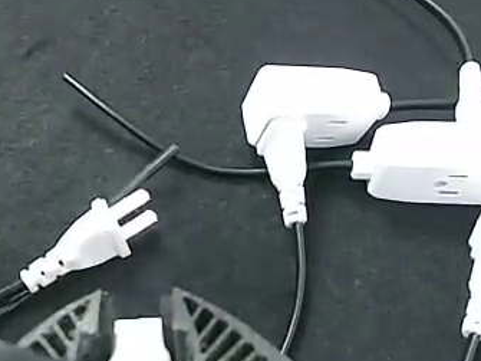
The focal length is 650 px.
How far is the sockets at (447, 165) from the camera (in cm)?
24.4
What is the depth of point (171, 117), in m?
0.274
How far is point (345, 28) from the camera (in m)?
0.304
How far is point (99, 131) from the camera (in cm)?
26.9
